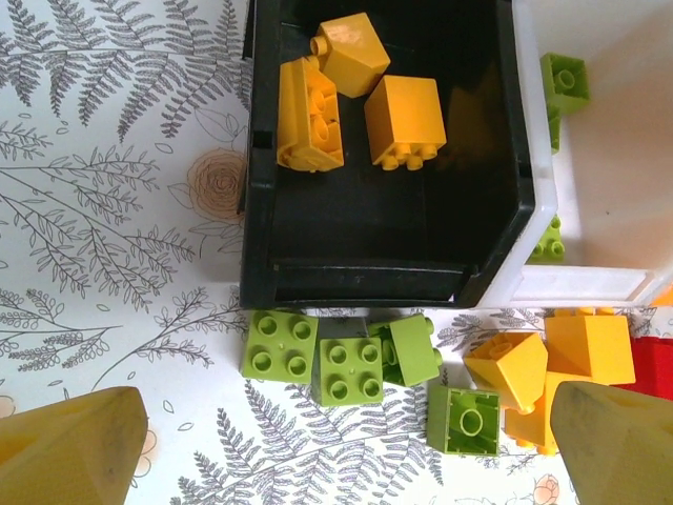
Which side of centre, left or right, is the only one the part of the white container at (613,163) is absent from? Left
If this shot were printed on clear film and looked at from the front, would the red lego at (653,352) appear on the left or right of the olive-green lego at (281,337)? Right
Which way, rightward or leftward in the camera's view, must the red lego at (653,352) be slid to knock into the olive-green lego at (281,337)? Leftward
